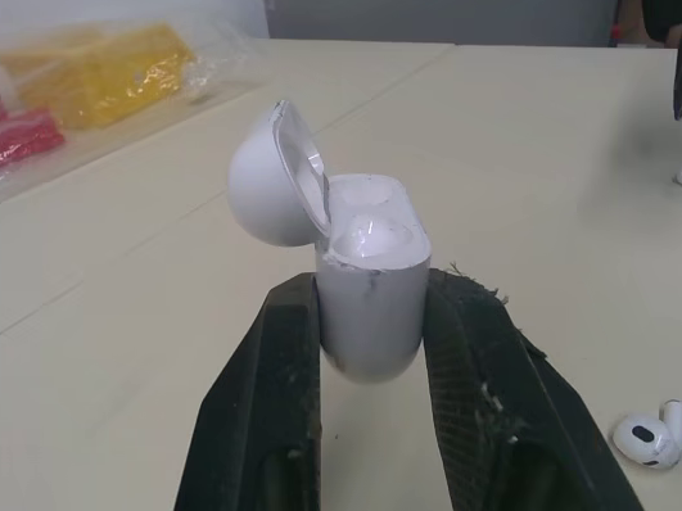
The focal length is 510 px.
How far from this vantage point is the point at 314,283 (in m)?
0.090

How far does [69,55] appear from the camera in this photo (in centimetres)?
44.1

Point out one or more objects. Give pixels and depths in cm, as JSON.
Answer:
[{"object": "white earbud case", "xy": [367, 271], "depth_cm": 7.8}]

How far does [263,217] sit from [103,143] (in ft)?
1.406

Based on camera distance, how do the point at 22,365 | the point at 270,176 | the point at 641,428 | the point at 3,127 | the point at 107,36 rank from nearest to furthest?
the point at 270,176 → the point at 641,428 → the point at 22,365 → the point at 3,127 → the point at 107,36

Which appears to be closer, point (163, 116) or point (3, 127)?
point (3, 127)

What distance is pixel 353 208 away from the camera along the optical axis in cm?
8.7

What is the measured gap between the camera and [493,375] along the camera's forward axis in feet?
0.212

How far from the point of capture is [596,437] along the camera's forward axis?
62 millimetres

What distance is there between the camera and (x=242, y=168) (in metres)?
0.080

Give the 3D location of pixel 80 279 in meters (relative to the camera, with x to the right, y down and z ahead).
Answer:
(-0.142, 0.013, 0.270)

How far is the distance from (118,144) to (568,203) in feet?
1.220

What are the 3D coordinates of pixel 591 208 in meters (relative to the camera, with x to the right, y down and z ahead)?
(0.137, -0.026, 0.276)

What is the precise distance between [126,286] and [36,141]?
0.246 metres

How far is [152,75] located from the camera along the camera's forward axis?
0.496 m

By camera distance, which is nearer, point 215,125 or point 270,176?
point 270,176

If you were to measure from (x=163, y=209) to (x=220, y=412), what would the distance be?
29.0 centimetres

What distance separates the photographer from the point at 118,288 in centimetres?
26.0
